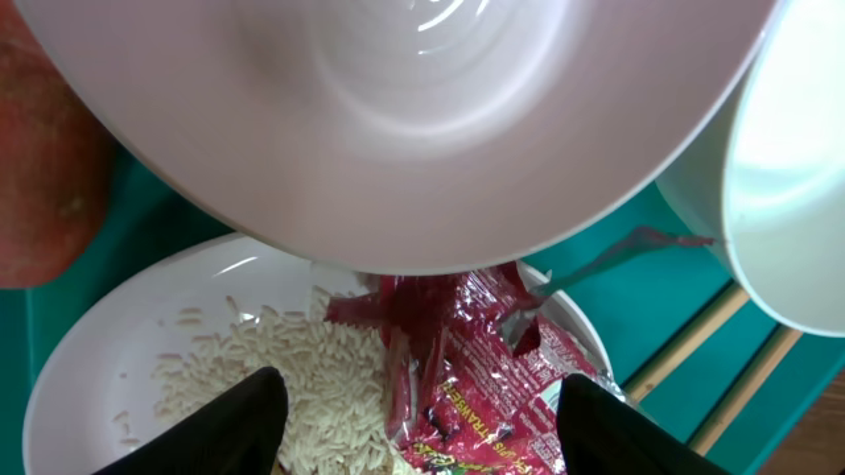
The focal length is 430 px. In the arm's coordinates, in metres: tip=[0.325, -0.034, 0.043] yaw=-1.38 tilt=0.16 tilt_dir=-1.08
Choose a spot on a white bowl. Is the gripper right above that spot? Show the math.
White bowl: pixel (409, 136)
Spot straight below the gripper: (404, 311)
Gap right in the image ~ 0.003 m
Gap up in the image ~ 0.047 m
Image right, in the arm's axes = (cos(yaw), sin(yaw)) = (cos(-1.38), sin(-1.38)) = (0.190, -0.982)
Image up, in the arm's axes = (-sin(yaw), cos(yaw)) = (0.982, 0.190)
Move = gap right * image right + gap up * image up = 0.003 * (0.190, -0.982) + 0.047 * (0.982, 0.190) = (0.047, 0.006) m
New position = tip + move = (0.325, -0.034) + (0.047, 0.006) = (0.372, -0.028) m
Distance to move = sqrt(0.047**2 + 0.006**2) = 0.047 m
Lined up (within 0.02 m)? 0.047 >= 0.02, so no
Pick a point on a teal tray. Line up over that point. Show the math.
Teal tray: pixel (647, 296)
Spot straight below the gripper: (404, 311)
Gap right in the image ~ 0.091 m
Gap up in the image ~ -0.013 m, after correcting for the viewing angle (in raw pixels, the point is above the landing spot)
Image right, in the arm's axes = (cos(yaw), sin(yaw)) = (cos(-1.38), sin(-1.38)) = (0.190, -0.982)
Image up, in the arm's axes = (-sin(yaw), cos(yaw)) = (0.982, 0.190)
Move = gap right * image right + gap up * image up = 0.091 * (0.190, -0.982) + (-0.013) * (0.982, 0.190) = (0.005, -0.092) m
New position = tip + move = (0.325, -0.034) + (0.005, -0.092) = (0.330, -0.126) m
Distance to move = sqrt(0.005**2 + (-0.092)**2) = 0.092 m
Lined up to begin with (within 0.02 m)? 0.092 >= 0.02, so no
